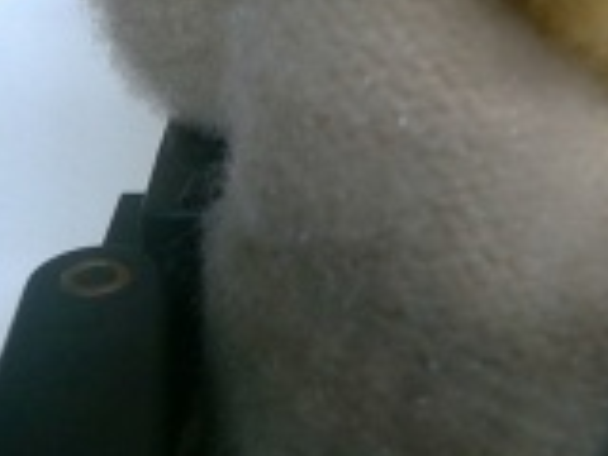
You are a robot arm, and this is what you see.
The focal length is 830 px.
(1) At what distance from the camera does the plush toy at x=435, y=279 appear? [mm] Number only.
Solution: 63
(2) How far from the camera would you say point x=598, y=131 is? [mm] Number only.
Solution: 63
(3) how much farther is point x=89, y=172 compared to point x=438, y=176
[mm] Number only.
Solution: 183
